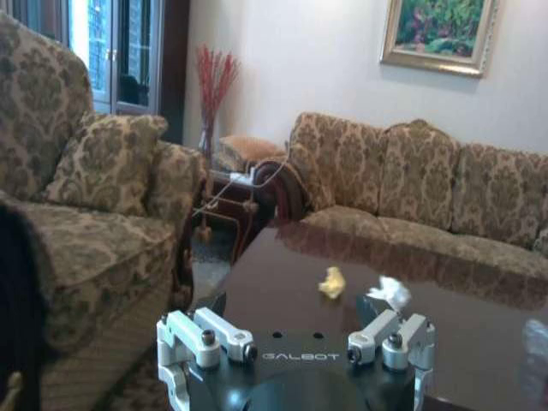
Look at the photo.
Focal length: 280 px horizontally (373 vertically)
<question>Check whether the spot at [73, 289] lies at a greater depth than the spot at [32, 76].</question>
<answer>No</answer>
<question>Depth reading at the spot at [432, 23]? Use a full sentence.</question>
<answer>The distance from the camera to the spot at [432, 23] is 2.235 meters.</answer>
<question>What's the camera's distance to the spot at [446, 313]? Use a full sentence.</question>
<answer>The distance between the lens and the spot at [446, 313] is 0.685 meters.</answer>
